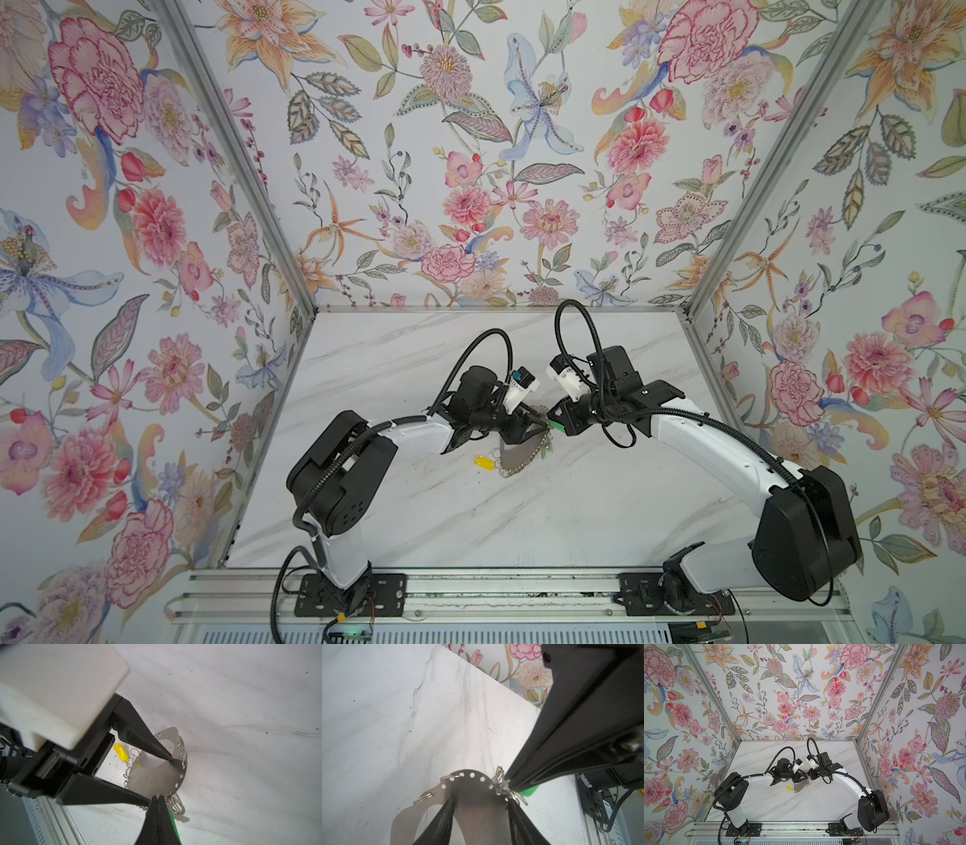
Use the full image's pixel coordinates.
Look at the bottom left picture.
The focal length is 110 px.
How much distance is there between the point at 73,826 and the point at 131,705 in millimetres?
350

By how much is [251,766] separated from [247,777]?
0.78 inches

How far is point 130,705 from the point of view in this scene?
11.2cm

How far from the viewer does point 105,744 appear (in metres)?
0.138

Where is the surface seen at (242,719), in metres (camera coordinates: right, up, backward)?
(0.159, 0.033, -0.207)

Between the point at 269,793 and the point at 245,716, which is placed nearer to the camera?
the point at 269,793

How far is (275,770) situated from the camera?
0.180m

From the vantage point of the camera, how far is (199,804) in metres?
0.206

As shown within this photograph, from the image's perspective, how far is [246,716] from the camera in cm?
20.7

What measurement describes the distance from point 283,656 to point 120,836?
1.499 ft

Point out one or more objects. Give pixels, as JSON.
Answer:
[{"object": "green tag", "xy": [171, 816]}, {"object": "keyring", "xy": [157, 776]}, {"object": "silver key", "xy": [183, 818]}, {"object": "wire ring", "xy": [158, 793]}, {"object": "yellow tag", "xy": [120, 752]}]

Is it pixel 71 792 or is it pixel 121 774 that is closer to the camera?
pixel 71 792

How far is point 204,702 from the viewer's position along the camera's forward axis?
235 mm

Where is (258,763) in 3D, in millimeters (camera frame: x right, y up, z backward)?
(171, -39, -189)

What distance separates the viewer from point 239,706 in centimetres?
21.3

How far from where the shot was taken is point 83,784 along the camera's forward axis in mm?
83

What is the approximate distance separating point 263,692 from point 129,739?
0.251 meters
